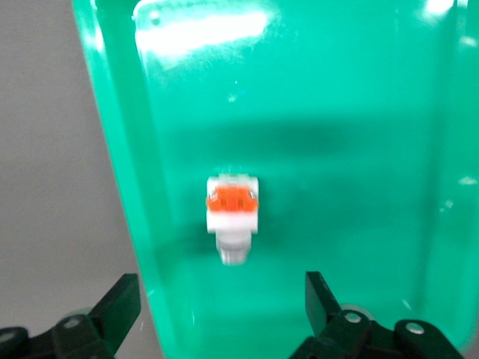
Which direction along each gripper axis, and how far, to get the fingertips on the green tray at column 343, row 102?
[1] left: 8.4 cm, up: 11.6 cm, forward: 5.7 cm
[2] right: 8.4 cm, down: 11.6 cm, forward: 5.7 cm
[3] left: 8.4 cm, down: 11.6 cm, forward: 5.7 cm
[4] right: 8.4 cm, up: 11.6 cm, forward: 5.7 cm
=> 4
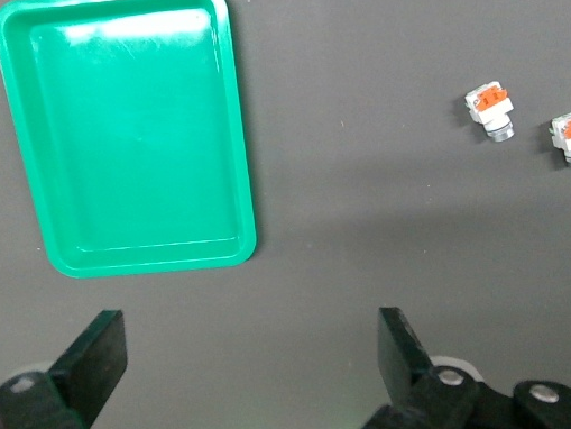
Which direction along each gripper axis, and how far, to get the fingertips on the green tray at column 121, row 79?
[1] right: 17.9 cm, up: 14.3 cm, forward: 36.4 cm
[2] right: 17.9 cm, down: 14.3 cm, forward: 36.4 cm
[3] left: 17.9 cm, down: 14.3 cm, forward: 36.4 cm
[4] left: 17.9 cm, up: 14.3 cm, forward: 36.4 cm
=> 4
